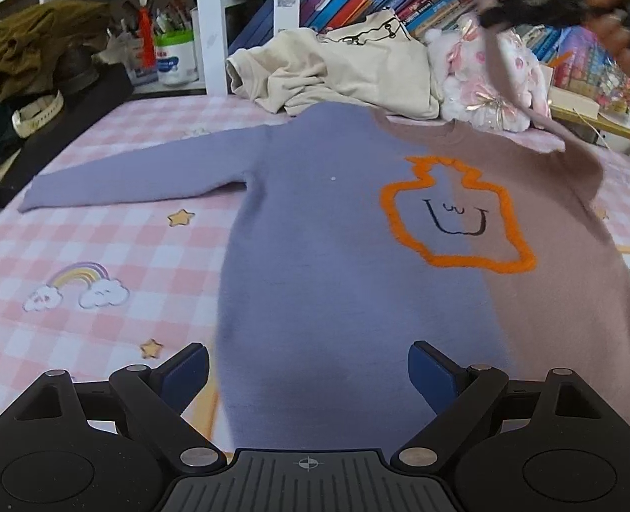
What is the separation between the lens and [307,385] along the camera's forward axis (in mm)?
209

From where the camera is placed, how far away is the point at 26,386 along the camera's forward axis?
0.20m

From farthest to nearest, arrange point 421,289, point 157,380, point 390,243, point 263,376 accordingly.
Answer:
point 390,243 → point 421,289 → point 263,376 → point 157,380

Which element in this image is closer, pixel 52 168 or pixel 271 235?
pixel 271 235

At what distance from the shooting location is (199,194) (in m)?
0.36

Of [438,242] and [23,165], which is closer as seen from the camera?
[438,242]

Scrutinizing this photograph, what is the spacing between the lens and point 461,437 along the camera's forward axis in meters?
0.07

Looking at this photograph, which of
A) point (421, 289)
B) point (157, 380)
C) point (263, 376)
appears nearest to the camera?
point (157, 380)

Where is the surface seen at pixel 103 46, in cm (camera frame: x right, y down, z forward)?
(-43.8, -43.7, 59.6)

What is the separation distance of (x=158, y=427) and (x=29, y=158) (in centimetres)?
54.2

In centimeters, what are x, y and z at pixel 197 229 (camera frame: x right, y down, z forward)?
(-10.5, -2.4, 32.3)

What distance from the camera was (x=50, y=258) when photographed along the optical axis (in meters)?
0.29

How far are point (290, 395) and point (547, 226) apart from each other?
0.30m

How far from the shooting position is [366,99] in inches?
20.36

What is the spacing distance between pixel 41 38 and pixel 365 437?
27.25 inches

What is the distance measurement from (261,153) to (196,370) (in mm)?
325

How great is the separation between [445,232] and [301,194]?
137 millimetres

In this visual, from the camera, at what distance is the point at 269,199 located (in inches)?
13.42

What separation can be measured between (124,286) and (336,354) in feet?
0.57

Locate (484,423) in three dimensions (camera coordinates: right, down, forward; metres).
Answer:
(0.039, 0.038, 0.073)

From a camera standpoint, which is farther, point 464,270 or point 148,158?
point 148,158

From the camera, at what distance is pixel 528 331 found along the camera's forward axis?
23.6 cm

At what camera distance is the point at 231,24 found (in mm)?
581
